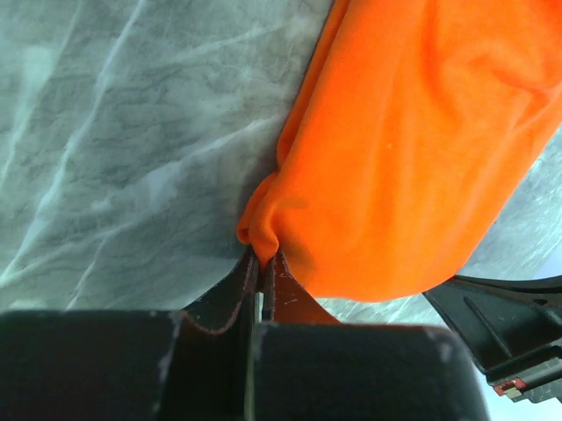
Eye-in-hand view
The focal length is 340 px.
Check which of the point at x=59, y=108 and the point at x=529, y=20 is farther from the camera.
The point at x=529, y=20.
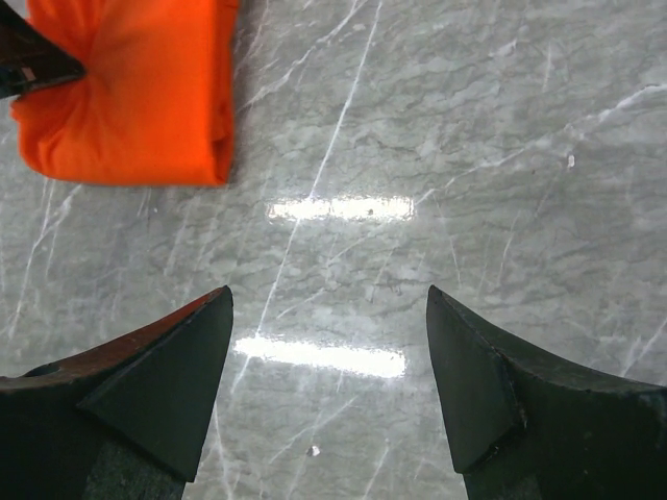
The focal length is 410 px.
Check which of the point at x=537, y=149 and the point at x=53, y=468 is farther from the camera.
The point at x=537, y=149.
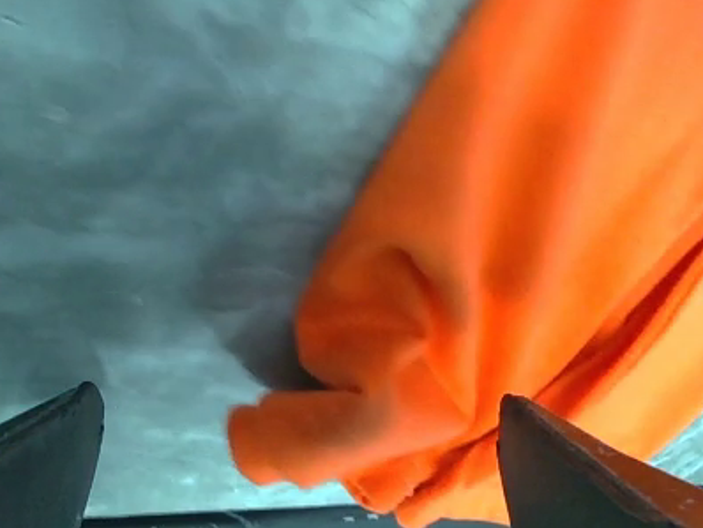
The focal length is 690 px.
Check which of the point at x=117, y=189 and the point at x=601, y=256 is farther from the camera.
The point at x=601, y=256.
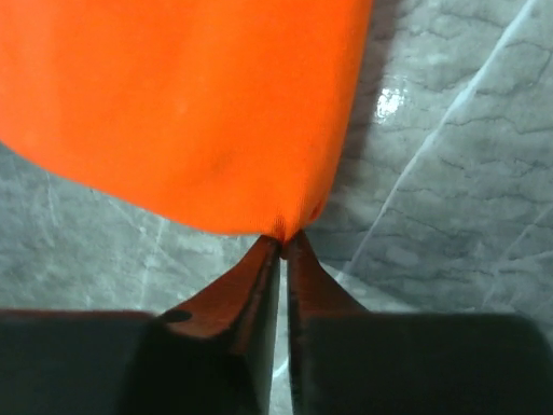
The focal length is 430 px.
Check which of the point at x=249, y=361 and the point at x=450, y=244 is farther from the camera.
The point at x=450, y=244.
